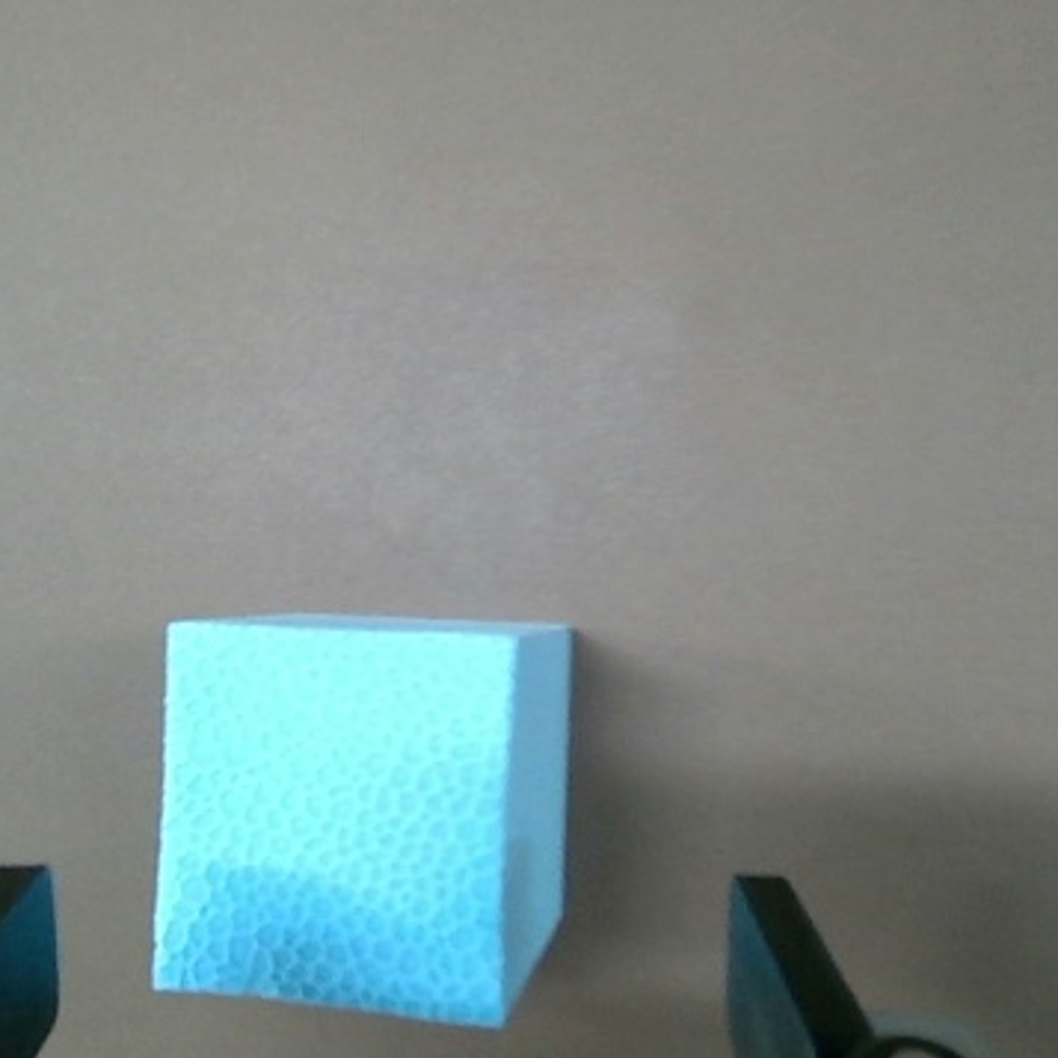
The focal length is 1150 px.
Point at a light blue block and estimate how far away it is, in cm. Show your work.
Pixel: (363, 766)
Edges: (354, 1006), (371, 619)
Size in the image = √((371 - 354)² + (1006 - 619)²) = 387 px
Actual size ≈ 6.0 cm
Depth = focal length × actual size / size in the image = 1150 × 6.0 / 387 = 17.8 cm
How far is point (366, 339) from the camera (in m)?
0.255
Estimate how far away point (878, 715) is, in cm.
22.4
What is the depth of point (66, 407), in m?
0.269
